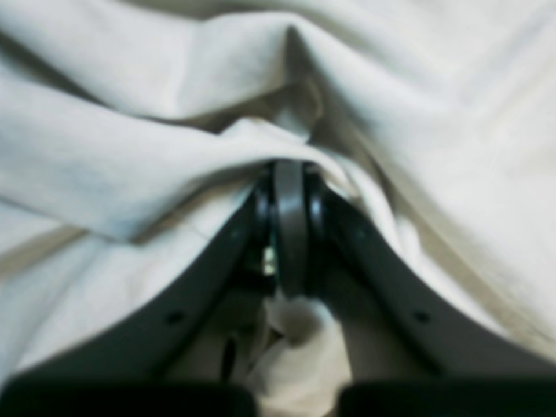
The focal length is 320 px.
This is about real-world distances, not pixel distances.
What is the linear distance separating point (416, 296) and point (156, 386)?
0.158 ft

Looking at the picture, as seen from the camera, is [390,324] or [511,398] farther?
[390,324]

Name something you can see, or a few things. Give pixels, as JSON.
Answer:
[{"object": "t-shirt", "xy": [102, 145]}]

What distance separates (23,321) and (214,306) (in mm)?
103

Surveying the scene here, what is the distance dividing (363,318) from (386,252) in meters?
0.02

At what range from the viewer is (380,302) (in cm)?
6.2

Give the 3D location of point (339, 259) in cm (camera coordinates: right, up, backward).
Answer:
(1.7, -1.4, -8.5)

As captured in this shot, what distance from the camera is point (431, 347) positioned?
0.162ft

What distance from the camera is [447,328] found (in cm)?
5.4

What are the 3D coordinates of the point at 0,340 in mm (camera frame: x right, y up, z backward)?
(-105, -50, -126)

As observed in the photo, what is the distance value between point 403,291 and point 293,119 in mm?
76

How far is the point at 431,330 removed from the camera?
0.05 meters

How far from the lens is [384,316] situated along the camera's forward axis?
0.06 metres

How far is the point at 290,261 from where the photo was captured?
0.10 metres

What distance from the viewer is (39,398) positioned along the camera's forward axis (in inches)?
1.55

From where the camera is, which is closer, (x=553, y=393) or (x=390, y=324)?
(x=553, y=393)

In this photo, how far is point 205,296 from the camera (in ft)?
0.21
